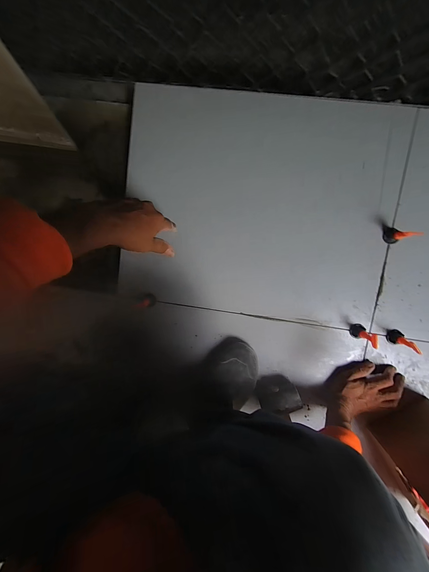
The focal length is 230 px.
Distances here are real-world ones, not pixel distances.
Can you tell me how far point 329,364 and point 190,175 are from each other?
545 millimetres

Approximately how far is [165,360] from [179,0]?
27.40 inches

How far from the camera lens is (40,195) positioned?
0.607 meters

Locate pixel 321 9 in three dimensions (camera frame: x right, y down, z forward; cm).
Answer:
(18.0, -46.4, 38.8)

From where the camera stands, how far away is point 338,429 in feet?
1.478

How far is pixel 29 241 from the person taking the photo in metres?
0.207

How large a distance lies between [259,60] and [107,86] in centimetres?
41.1

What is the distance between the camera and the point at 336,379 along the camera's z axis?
0.521 metres

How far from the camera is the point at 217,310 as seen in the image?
1.849 feet

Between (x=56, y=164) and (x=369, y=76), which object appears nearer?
(x=369, y=76)

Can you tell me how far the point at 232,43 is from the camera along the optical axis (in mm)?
476

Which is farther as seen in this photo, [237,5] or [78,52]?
[78,52]

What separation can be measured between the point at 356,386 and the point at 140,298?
52.3 cm

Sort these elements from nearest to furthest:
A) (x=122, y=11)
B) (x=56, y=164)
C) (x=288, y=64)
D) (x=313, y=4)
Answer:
(x=313, y=4) → (x=122, y=11) → (x=288, y=64) → (x=56, y=164)

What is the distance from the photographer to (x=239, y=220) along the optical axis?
0.541 m

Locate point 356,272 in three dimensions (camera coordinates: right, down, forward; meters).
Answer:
(0.316, -0.029, 0.512)

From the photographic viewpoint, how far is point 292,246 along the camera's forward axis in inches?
20.42

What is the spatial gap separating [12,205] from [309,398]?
0.641 m

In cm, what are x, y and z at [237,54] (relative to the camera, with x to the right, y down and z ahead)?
(5.0, -50.1, 49.9)

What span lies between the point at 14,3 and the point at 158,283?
1.953 ft

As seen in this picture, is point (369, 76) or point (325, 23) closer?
point (325, 23)

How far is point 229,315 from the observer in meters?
0.555

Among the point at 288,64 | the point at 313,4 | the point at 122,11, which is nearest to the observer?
the point at 313,4
